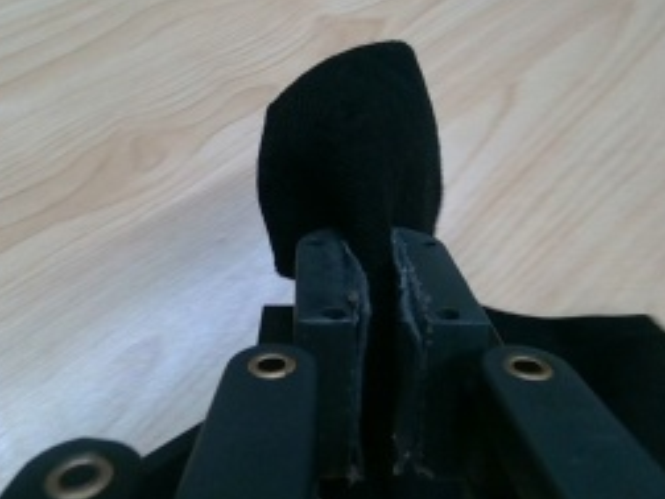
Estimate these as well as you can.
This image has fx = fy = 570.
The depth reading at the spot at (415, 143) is 11.2 centimetres.
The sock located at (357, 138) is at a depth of 10.0 centimetres.
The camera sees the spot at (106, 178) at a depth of 18.3 centimetres.
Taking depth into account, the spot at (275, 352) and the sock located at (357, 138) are 4.4 centimetres apart.
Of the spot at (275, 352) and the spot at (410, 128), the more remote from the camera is the spot at (410, 128).
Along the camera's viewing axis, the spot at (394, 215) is 10.7 centimetres out.
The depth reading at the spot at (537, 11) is 28.2 centimetres.
